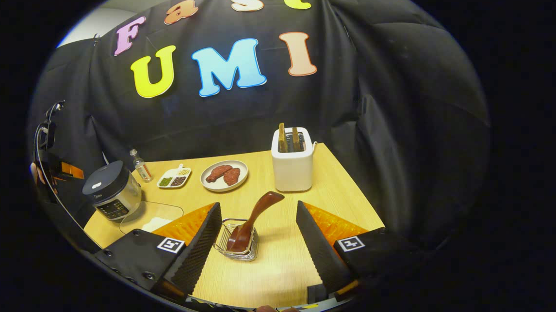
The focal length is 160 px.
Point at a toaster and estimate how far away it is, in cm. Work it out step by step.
Location: (292, 166)
Opposite edges: (272, 159), (312, 159)
Size in the image = 312 - 272 = 40 px
Real size ≈ 11.5 cm
Distance from the camera = focal length · real size / size in the image = 160 · 11.5 / 40 = 46.0 cm
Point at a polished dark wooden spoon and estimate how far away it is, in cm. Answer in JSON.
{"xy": [257, 210], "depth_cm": 26.8}
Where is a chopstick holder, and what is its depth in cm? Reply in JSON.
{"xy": [237, 247], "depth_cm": 22.7}
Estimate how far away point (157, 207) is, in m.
0.467
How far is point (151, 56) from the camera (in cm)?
64.2
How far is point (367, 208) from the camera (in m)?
0.322
